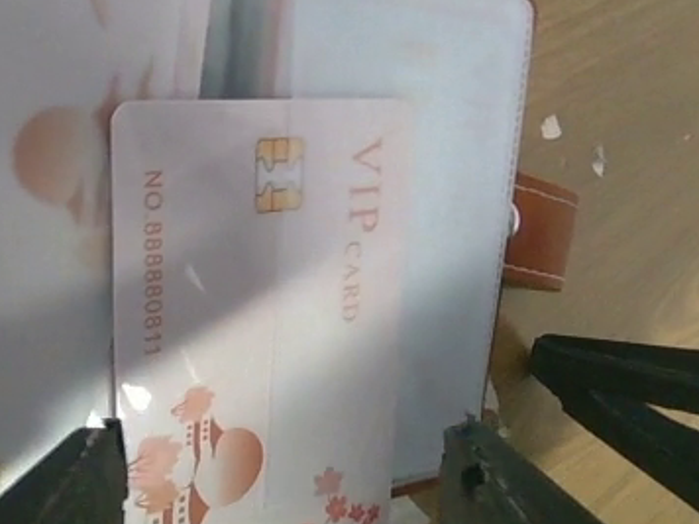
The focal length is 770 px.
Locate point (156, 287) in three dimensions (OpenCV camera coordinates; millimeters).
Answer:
(-27, 4, 108)

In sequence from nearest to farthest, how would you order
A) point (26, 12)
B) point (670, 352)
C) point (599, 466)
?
point (26, 12)
point (670, 352)
point (599, 466)

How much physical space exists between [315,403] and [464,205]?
4.6cm

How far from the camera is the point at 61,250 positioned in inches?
3.89

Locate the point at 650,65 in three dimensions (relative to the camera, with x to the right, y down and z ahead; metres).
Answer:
(0.077, -0.051, 0.202)

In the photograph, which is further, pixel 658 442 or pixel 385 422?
pixel 658 442

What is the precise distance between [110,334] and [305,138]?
4.2 cm

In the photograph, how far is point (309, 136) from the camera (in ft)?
0.393

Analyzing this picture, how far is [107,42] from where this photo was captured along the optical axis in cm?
9.6

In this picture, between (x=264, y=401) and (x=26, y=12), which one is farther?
(x=264, y=401)

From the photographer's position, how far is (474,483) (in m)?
0.088

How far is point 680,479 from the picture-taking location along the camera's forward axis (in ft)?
0.600

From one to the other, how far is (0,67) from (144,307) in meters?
0.038

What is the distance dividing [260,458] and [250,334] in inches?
0.84

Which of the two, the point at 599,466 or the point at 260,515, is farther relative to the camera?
the point at 599,466

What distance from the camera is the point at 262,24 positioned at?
4.35 inches

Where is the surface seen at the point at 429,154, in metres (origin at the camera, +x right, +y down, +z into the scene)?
(0.014, -0.019, 0.137)

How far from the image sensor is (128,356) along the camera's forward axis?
0.351 feet

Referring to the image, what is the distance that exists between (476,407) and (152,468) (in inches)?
2.84

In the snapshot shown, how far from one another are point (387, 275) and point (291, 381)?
25 millimetres

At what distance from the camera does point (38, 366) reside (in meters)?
0.101

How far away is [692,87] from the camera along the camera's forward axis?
8.57 inches

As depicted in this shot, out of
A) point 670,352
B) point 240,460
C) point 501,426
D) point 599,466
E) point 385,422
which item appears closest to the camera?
point 240,460
